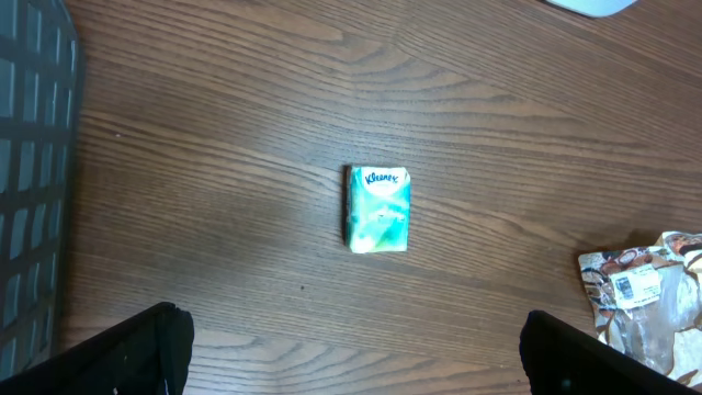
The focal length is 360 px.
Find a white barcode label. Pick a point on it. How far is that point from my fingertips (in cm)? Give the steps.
Where the fingertips would meet: at (349, 324), depth ≈ 9.5 cm
White barcode label: at (637, 281), depth ≈ 37.7 cm
Forward = object depth − fingertip depth = 37.7 − 9.5 = 28.2 cm
Right of the fingertips ≈ 30.5 cm
Down from the fingertips ≈ 5.5 cm
Distance = √(forward² + right² + down²) = √(28.2² + 30.5² + 5.5²) = 41.9 cm
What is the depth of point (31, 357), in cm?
23.3
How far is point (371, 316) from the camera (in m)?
0.35
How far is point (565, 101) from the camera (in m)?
0.38
